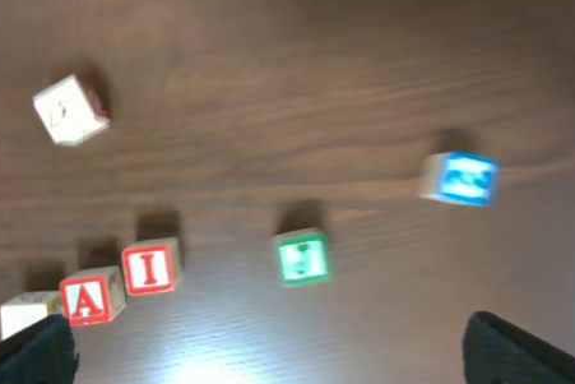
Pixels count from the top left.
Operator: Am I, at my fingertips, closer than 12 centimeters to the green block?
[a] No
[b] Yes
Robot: a
